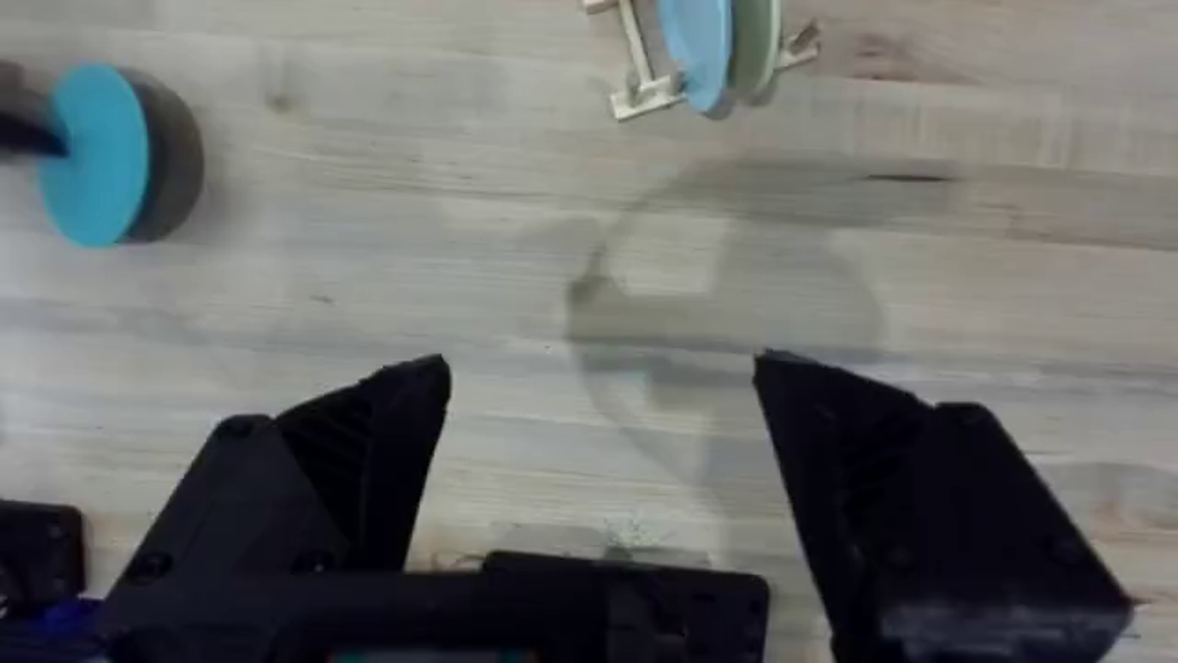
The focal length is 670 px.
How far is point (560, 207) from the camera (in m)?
0.439
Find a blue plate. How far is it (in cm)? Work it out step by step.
Location: (92, 181)
Opposite edges: (83, 245), (111, 69)
Size in pixels = sqrt((111 - 83)^2 + (245 - 69)^2) = 178 px
True size: about 11.4 cm
Distance from the camera = focal length * true size / size in pixels = 670 * 11.4 / 178 = 42.9 cm
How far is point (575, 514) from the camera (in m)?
0.471
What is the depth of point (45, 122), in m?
0.443
